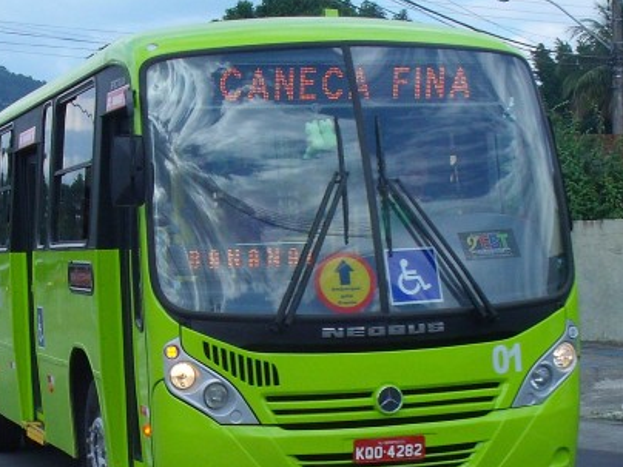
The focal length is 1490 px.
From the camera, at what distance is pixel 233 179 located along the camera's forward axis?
838 centimetres

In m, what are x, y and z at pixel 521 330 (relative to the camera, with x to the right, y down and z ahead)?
(1.19, 0.55, 8.44)

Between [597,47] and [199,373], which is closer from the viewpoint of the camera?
[199,373]

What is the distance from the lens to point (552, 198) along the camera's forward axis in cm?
892

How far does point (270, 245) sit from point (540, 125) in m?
1.96

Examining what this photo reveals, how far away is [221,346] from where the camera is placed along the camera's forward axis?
316 inches

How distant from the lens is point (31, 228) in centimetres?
1223

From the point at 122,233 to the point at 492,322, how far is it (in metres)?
2.28

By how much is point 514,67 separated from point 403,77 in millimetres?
820

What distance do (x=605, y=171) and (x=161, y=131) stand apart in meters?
21.3

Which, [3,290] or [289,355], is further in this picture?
[3,290]

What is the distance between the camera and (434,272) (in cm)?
831

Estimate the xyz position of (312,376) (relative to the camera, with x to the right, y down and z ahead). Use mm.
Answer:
(4, 767, 7988)

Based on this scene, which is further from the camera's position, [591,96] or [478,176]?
[591,96]

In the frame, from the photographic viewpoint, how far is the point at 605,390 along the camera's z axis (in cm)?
2010

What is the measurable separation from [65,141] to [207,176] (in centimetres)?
276

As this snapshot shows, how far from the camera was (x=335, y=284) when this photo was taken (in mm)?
8158

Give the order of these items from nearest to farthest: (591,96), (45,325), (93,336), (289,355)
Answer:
(289,355)
(93,336)
(45,325)
(591,96)

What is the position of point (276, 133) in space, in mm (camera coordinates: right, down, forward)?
(-197, -568, 8476)

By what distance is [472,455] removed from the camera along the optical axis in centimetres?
830

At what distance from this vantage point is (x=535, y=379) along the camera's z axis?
8.50 meters

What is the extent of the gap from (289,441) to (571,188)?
68.9 ft

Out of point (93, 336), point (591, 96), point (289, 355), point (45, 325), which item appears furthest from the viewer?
point (591, 96)
